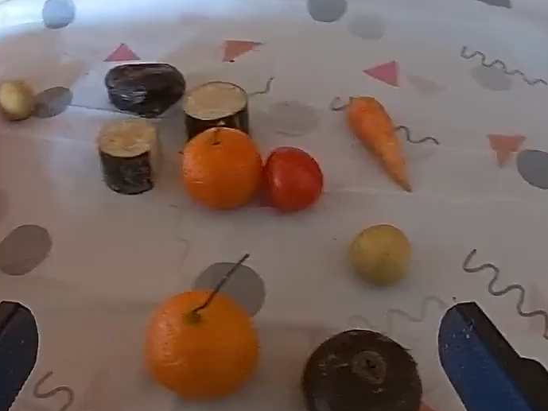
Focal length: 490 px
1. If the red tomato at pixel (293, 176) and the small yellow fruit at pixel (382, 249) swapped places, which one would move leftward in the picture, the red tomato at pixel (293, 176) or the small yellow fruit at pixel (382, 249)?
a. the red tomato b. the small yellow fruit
b
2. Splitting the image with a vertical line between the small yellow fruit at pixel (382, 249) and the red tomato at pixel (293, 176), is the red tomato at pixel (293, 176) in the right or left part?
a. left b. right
a
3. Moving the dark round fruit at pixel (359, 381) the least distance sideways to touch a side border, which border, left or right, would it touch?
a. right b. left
a
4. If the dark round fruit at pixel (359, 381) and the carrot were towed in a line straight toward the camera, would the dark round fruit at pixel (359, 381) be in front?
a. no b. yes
b
